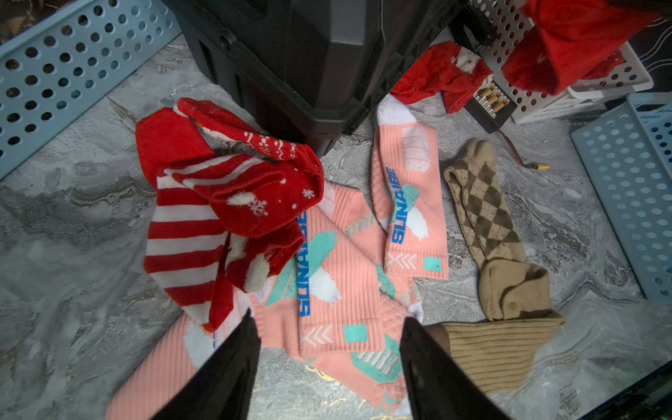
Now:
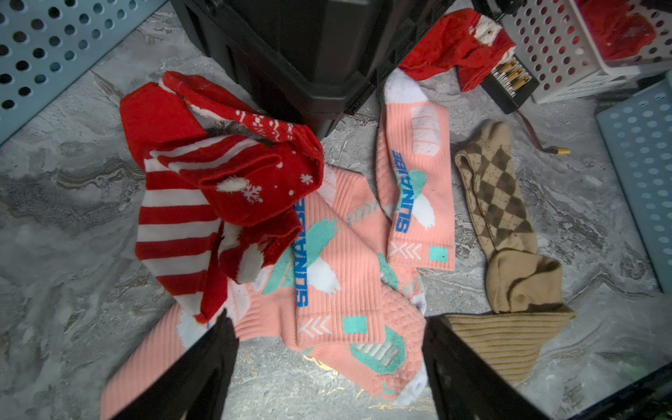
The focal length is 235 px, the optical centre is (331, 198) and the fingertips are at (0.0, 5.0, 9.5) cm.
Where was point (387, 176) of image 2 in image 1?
[382, 190]
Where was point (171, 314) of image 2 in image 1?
[177, 326]
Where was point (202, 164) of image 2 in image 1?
[213, 180]
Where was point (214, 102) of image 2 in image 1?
[224, 125]
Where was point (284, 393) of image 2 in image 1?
[286, 405]
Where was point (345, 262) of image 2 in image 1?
[345, 272]
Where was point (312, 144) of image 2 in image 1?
[313, 162]
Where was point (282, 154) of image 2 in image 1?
[286, 171]
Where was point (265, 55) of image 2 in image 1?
[273, 83]
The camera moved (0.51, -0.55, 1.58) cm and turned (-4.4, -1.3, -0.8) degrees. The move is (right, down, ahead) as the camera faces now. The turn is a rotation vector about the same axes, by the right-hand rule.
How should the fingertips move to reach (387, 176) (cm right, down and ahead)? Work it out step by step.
Match in image 1: (382, 190)
Lens distortion: small
Corrected for the turn = (382, 190) rotated by (4.4, 1.3, 0.8) degrees = (388, 173)
Shift in y = 173 - 176 = -3 px, too small to triangulate
Estimated depth ≈ 26.1 cm
Right of the camera = (x - centre x) · depth / focal length = (387 - 331) · 26.1 / 235 = 6.2 cm
Down from the camera = (y - centre y) · depth / focal length = (176 - 198) · 26.1 / 235 = -2.4 cm
Offset = (right, down, depth) - fingertips = (6.2, -2.4, 26.1) - (0.0, 5.0, 9.5) = (6.2, -7.4, 16.6) cm
Would the fingertips close on that exact spot? no
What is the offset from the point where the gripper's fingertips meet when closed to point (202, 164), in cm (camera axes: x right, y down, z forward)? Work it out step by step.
Match in image 1: (213, 180)
Lens distortion: small
Corrected for the turn = (213, 180) rotated by (4.4, 1.3, 0.8) degrees = (219, 160)
Shift in x = 219 - 202 = 17 px
Pixels from centre = 219 - 331 = -112 px
Depth = (focal length · move right - pixels from centre · move ahead) / shift = (235 · 0.51 - (-112) · 1.58) / 17 = (119.85 - (-176.96)) / 17 = 296.81 / 17 = 17.5 cm
Right of the camera ≈ -9.5 cm
Down from the camera ≈ -2.4 cm
Offset = (right, down, depth) - fingertips = (-9.5, -2.4, 17.5) - (0.0, 5.0, 9.5) = (-9.5, -7.4, 8.0) cm
Would the fingertips close on that exact spot? no
